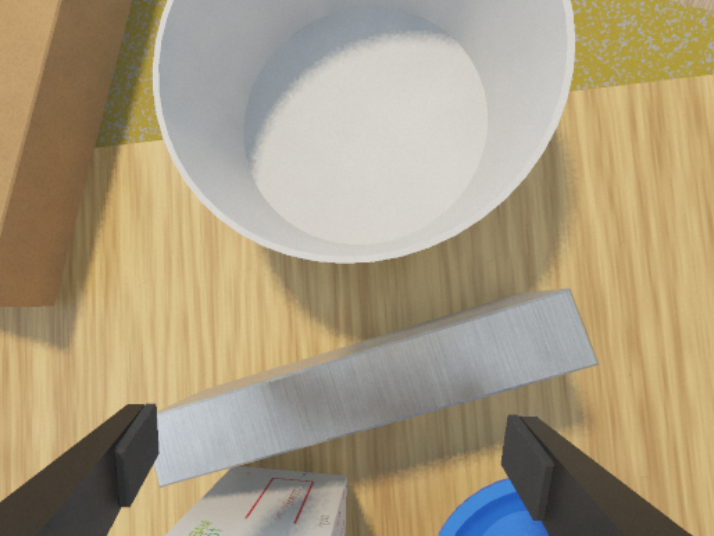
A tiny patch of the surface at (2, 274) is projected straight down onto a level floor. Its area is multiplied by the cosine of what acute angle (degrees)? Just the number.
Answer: 90
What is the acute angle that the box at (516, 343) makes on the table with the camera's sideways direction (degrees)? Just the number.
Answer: 18
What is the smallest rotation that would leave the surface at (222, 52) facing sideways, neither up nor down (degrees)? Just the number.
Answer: 11
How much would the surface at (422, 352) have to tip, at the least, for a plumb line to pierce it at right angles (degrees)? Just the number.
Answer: 0
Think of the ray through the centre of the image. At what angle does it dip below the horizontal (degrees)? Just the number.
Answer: 84
